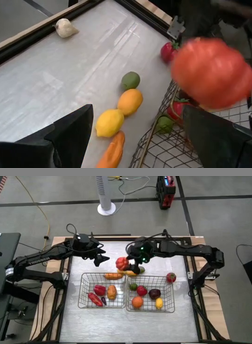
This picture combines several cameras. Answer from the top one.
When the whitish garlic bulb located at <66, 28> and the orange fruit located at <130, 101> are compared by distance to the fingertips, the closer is the orange fruit.
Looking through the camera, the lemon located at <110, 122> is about 314 millimeters away.
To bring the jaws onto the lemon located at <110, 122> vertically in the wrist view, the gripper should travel 124 millimeters down.
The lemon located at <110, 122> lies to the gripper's left.
